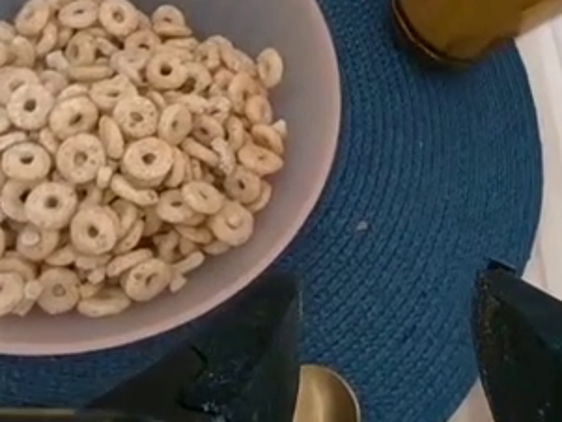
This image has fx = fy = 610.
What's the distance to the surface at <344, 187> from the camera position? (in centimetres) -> 27.0 centimetres
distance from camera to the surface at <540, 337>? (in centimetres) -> 7.7 centimetres
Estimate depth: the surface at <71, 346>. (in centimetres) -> 17.1 centimetres
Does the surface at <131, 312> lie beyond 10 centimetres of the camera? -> Yes
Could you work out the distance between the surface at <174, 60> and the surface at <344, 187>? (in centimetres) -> 9.2 centimetres
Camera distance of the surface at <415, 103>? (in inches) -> 11.4 inches
